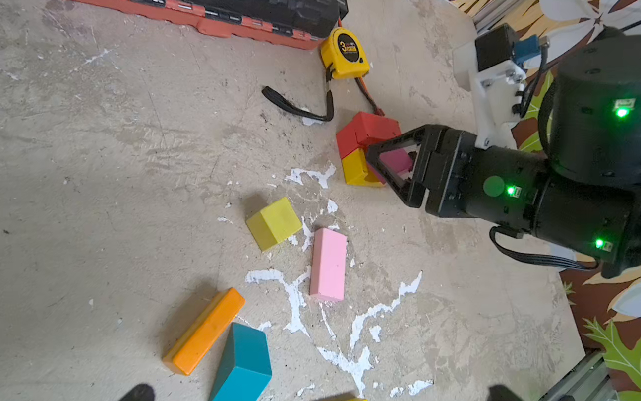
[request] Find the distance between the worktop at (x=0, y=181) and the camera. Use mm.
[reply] approx. 203 mm
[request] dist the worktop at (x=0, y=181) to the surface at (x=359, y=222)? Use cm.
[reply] approx. 29 cm
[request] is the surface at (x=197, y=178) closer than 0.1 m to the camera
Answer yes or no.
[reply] no
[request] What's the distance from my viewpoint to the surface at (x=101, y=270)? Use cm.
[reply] approx. 22 cm
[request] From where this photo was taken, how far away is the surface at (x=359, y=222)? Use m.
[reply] approx. 0.37 m
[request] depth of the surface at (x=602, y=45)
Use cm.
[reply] approx. 19 cm
